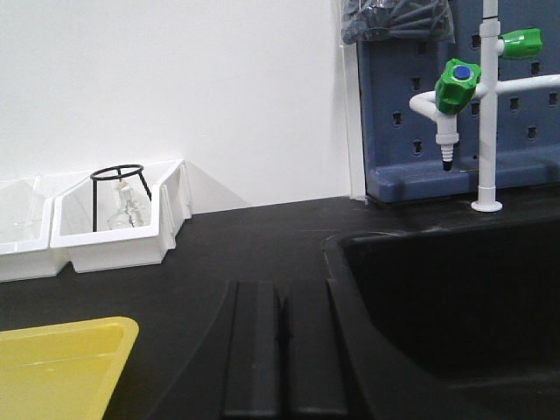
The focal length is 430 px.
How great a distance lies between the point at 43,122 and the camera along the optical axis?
0.79 metres

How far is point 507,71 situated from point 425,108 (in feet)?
1.03

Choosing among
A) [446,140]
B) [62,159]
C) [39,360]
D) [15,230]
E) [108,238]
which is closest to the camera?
[39,360]

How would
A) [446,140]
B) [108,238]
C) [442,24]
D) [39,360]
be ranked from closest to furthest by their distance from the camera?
[39,360] < [446,140] < [108,238] < [442,24]

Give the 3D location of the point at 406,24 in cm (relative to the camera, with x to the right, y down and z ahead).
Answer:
(19.8, -26.8, 67.6)

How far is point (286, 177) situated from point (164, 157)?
0.770 feet

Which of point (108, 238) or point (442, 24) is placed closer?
point (108, 238)

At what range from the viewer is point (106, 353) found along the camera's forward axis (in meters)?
0.44

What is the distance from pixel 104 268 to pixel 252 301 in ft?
1.99

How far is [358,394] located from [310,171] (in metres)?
0.77

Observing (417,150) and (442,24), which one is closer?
(442,24)

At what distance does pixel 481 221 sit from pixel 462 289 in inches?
4.13

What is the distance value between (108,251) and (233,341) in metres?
0.60

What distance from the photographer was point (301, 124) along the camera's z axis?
0.81 m

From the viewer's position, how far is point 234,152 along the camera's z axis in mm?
816

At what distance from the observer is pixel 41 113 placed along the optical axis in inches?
30.90

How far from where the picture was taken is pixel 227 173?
2.716 feet

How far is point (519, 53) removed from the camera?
0.61m

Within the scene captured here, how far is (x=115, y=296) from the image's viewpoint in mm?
566

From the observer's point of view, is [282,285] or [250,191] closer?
[282,285]

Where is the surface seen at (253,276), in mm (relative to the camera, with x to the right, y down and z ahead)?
(-34, 107, 573)

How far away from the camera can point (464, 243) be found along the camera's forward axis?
63.5cm

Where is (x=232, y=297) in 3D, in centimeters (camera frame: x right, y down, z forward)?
(-1.1, 2.5, 10.5)
